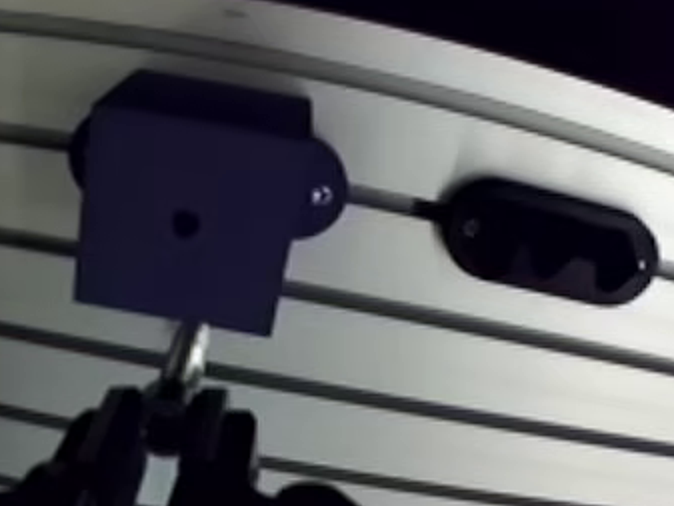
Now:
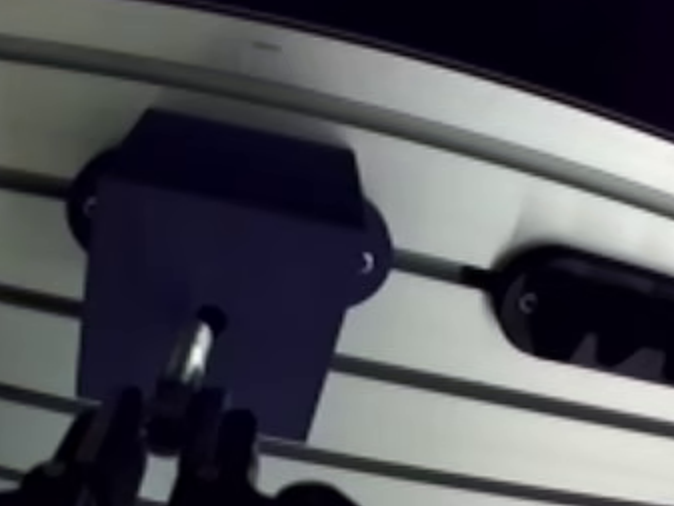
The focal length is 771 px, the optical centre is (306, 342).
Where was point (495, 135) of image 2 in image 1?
[432, 81]
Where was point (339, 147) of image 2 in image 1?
[297, 96]
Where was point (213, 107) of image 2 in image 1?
[191, 66]
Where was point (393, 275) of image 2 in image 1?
[348, 208]
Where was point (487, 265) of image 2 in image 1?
[433, 197]
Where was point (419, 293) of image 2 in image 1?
[373, 224]
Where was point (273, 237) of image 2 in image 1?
[234, 150]
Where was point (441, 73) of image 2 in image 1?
[382, 29]
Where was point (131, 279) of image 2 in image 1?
[119, 191]
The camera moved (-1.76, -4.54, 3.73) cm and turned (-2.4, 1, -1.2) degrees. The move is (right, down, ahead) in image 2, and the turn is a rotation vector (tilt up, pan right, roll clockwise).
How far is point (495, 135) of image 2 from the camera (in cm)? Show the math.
Same point in image 1: (432, 81)
Lens distortion: too large to triangulate
Depth by eye ≈ 25.8 cm
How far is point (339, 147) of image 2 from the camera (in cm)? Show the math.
Same point in image 1: (297, 96)
Lens distortion: too large to triangulate
Depth by eye ≈ 26.3 cm
